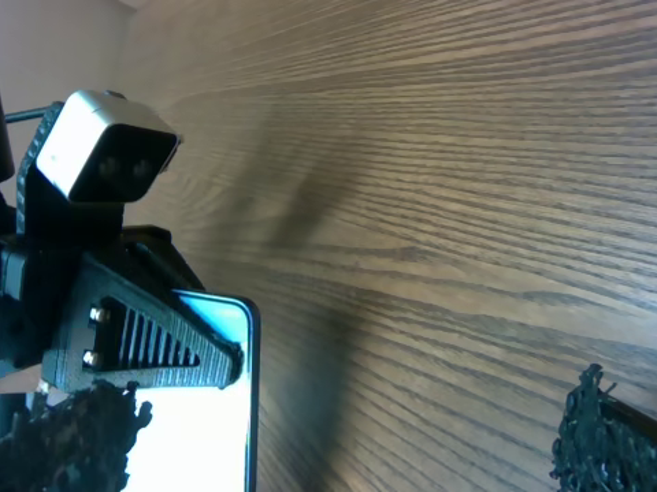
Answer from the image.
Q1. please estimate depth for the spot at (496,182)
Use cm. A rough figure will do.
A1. 19 cm.

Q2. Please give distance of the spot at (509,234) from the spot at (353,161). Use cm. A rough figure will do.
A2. 11 cm.

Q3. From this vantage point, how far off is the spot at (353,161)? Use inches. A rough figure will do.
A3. 10 in.

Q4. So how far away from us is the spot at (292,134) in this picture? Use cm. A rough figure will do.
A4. 32 cm.

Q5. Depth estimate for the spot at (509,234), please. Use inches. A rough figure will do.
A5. 7 in.

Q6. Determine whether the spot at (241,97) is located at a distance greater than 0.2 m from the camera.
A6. Yes.

